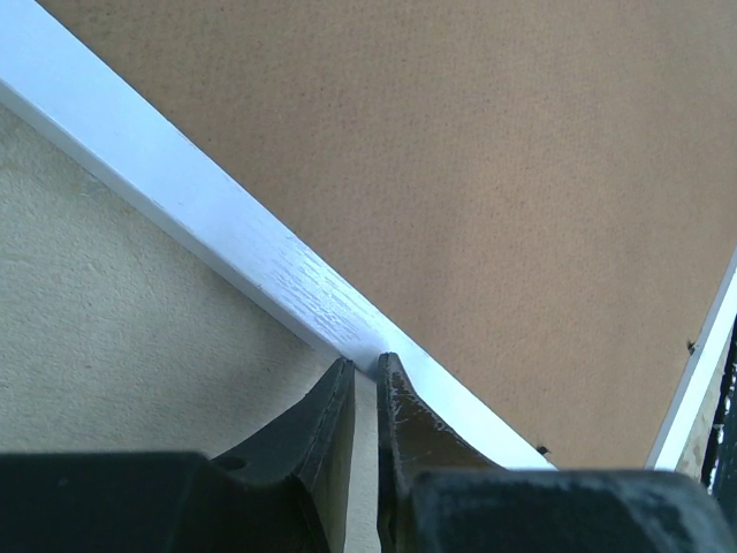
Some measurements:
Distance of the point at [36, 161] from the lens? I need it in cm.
12.8 centimeters.
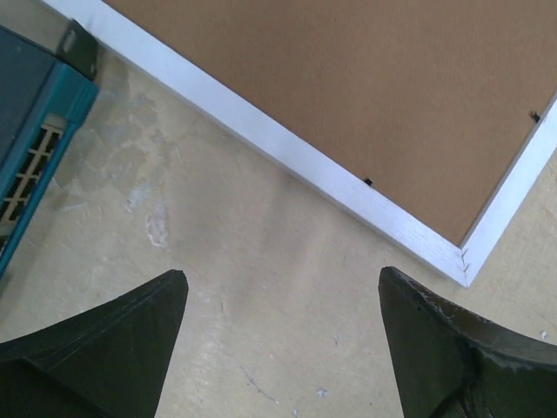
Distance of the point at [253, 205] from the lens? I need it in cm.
23.7 centimeters.
